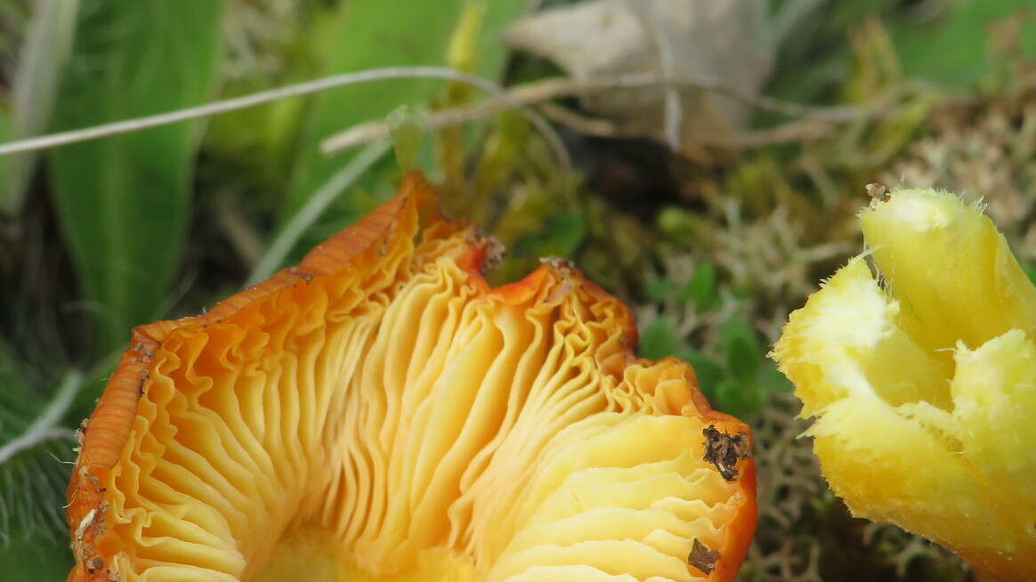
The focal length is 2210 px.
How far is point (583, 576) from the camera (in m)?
0.102
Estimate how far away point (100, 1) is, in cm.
13.2
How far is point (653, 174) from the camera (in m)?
0.136
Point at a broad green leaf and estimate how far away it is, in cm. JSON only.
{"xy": [142, 32], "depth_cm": 13.3}
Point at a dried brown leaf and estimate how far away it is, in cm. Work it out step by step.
Position in the image: (660, 45)
Endpoints: (511, 25), (767, 73)
Size in pixels = sqrt((767 - 511)^2 + (73 - 25)^2) = 260 px
Physical size ≈ 1.5 cm
Depth = focal length * physical size / size in pixels = 2210 * 1.5 / 260 = 12.8 cm
